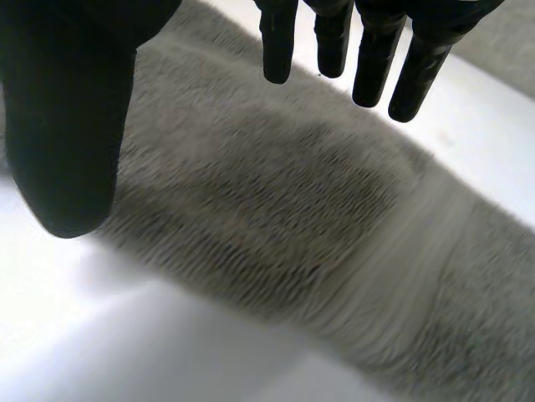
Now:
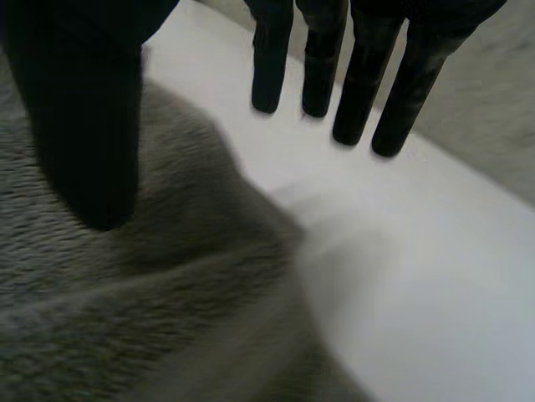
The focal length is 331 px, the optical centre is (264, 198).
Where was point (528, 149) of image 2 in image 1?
out of view
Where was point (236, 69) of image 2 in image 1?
out of view
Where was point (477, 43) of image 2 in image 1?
out of view
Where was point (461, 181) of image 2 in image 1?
[503, 100]
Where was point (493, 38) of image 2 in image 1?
out of view
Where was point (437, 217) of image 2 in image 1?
[482, 132]
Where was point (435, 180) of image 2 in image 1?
[479, 100]
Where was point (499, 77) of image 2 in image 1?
out of view
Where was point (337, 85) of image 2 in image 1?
hidden
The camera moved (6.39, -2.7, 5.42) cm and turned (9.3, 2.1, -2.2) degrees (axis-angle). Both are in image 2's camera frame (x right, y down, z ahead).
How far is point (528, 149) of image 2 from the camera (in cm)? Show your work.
Match in image 1: out of view, so can't triangulate
Depth by eye ≈ 45.3 cm
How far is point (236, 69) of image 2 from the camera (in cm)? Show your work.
Match in image 1: out of view, so can't triangulate
Depth by eye ≈ 56.8 cm
